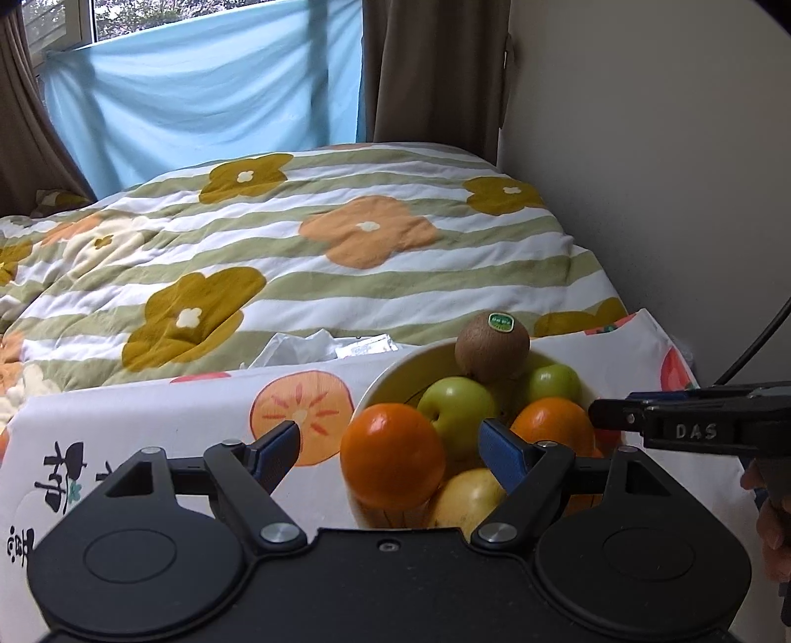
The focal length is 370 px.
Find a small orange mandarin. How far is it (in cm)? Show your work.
Pixel: (391, 449)
Endpoints: (340, 457), (445, 457)
Apparent size = 445 - 340 = 105 px
Real size ≈ 5.7 cm
Distance = focal length × real size / apparent size = 370 × 5.7 / 105 = 20.1 cm
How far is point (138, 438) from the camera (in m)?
0.25
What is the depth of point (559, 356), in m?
0.33
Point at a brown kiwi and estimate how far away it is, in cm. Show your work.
Pixel: (493, 344)
Endpoints: (460, 332), (524, 362)
Apparent size = √((524 - 460)² + (362 - 332)²) = 71 px
Real size ≈ 5.0 cm
Distance = focal length × real size / apparent size = 370 × 5.0 / 71 = 26.1 cm
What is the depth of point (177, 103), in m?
1.01
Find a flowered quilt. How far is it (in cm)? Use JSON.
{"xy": [177, 275], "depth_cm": 67.6}
